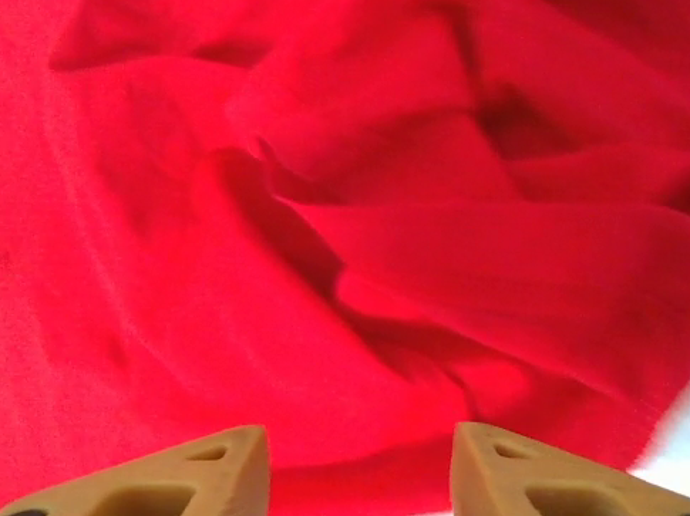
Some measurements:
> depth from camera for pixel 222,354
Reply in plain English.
The camera is 0.180m from pixel 222,354.
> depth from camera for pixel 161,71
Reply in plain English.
The camera is 0.185m from pixel 161,71.
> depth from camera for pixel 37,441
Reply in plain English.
The camera is 0.271m from pixel 37,441.
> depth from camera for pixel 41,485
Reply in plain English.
The camera is 0.274m from pixel 41,485.
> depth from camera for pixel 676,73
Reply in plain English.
The camera is 0.124m from pixel 676,73.
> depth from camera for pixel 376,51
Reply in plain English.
The camera is 0.141m from pixel 376,51.
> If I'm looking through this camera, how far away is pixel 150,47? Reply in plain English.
0.190m, roughly.
